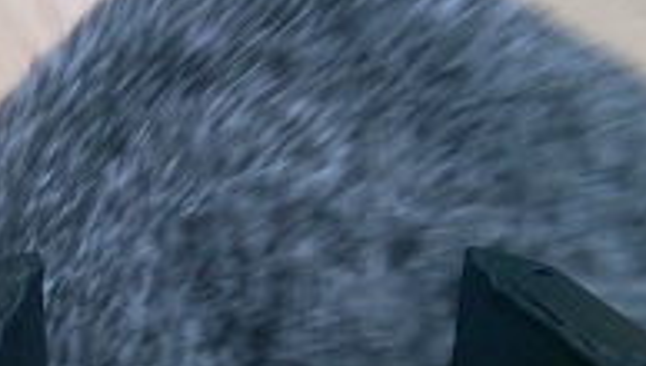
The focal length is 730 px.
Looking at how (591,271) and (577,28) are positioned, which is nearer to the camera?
(591,271)

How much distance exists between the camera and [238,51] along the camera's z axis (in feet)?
0.48

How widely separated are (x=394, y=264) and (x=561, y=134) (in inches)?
1.75

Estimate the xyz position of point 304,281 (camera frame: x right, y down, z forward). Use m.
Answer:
(-0.003, 0.016, 0.116)

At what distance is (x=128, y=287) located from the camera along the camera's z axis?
110mm

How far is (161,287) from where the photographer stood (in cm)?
11.1

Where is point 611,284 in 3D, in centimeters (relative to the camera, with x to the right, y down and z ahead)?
(4.4, 1.6, 12.3)

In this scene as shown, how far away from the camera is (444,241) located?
0.411ft

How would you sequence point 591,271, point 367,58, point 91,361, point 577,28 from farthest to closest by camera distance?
point 577,28 > point 367,58 > point 591,271 > point 91,361

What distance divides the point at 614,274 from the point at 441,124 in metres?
0.04

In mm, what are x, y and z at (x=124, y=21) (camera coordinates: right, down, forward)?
(-41, -34, 149)

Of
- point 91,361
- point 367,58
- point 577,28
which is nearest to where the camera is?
point 91,361

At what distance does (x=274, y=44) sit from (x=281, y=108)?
0.02 meters

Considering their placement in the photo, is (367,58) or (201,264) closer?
(201,264)

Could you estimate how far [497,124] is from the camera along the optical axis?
0.469 ft

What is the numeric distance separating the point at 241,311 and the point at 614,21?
130 mm

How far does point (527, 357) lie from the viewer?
8.5 centimetres

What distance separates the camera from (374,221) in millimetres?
126

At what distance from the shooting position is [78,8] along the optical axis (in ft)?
0.56

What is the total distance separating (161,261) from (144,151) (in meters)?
0.02

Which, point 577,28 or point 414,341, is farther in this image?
point 577,28

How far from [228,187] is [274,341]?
32 millimetres

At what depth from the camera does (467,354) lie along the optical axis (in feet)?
0.32
